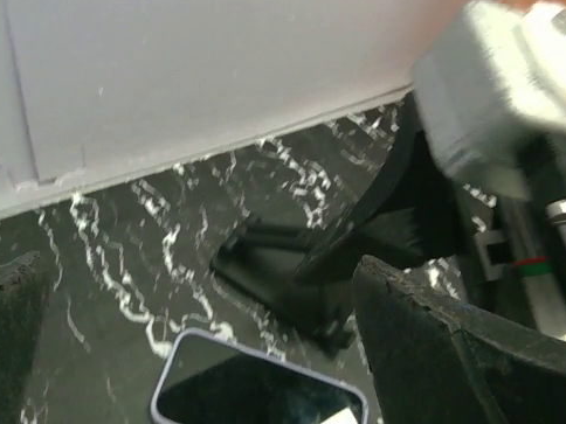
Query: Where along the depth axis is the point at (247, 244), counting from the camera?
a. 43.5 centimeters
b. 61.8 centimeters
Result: a
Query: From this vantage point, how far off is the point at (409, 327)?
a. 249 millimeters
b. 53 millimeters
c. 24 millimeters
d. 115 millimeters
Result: d
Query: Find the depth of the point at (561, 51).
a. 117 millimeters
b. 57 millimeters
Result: a
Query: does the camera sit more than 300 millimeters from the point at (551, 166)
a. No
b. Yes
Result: a
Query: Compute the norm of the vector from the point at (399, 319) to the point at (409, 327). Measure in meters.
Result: 0.005 meters
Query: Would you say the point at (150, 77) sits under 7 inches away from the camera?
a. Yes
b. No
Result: b
